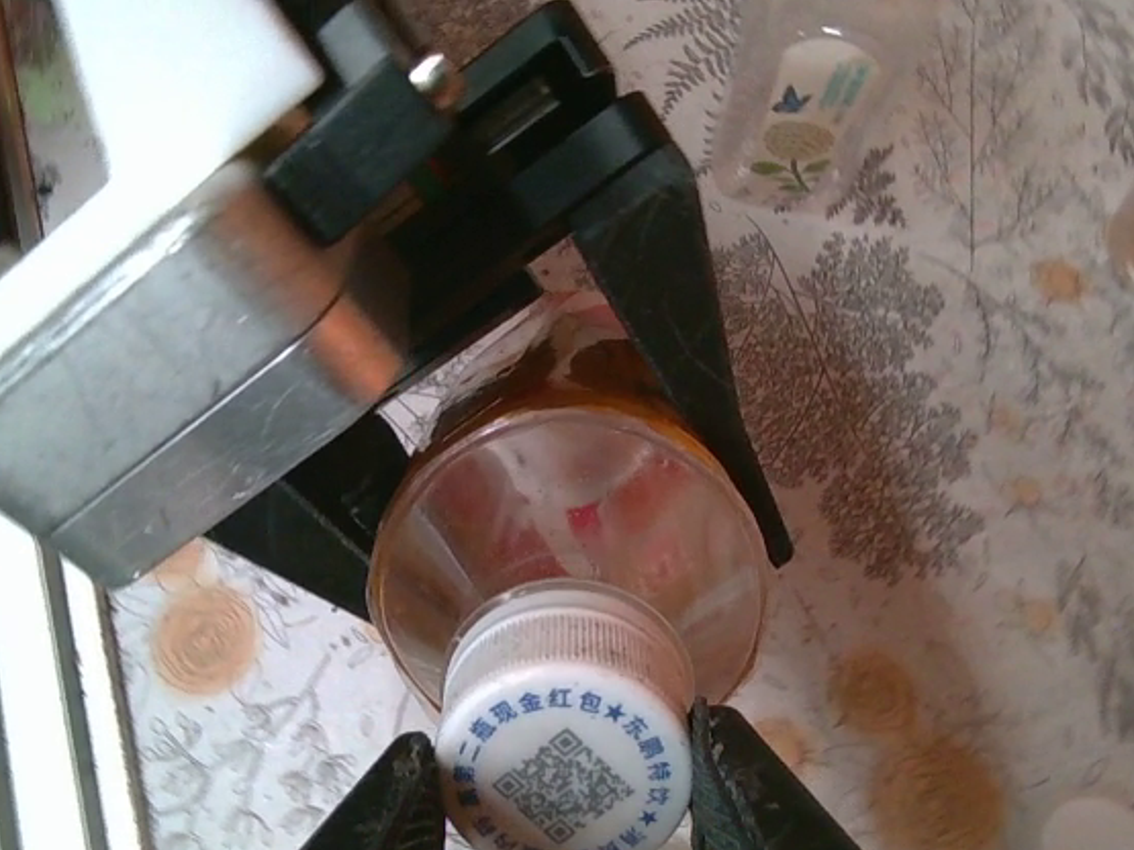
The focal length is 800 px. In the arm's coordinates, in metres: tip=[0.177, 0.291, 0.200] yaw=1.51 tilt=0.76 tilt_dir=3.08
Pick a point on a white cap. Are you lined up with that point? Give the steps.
White cap: pixel (562, 738)
Going straight down, the gripper lands at: (558, 741)
Gap right in the picture: about 0.001 m
Gap up in the picture: about 0.002 m
Picture right, in the arm's axes = (cos(yaw), sin(yaw)) = (cos(1.51), sin(1.51)) = (0.061, 0.998)
Picture up, in the arm's axes = (-sin(yaw), cos(yaw)) = (-0.998, 0.061)
Move = gap right * picture right + gap up * picture up = 0.001 * (0.061, 0.998) + 0.002 * (-0.998, 0.061) = (-0.002, 0.001) m
New position = tip + move = (0.177, 0.291) + (-0.002, 0.001) = (0.175, 0.292) m
Distance to move = sqrt((-0.002)^2 + 0.001^2) = 0.002 m
Lined up (within 0.02 m)? 0.002 < 0.02, so yes
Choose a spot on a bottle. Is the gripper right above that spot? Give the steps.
Bottle: pixel (820, 60)
Going straight down, the gripper lands at: (558, 741)
Gap right in the picture: about 0.087 m
Gap up in the picture: about 0.206 m
Picture right, in the arm's axes = (cos(yaw), sin(yaw)) = (cos(1.51), sin(1.51)) = (0.061, 0.998)
Picture up, in the arm's axes = (-sin(yaw), cos(yaw)) = (-0.998, 0.061)
Move = gap right * picture right + gap up * picture up = 0.087 * (0.061, 0.998) + 0.206 * (-0.998, 0.061) = (-0.200, 0.099) m
New position = tip + move = (0.177, 0.291) + (-0.200, 0.099) = (-0.023, 0.390) m
Distance to move = sqrt((-0.200)^2 + 0.099^2) = 0.223 m
Lined up (within 0.02 m)? 0.223 >= 0.02, so no
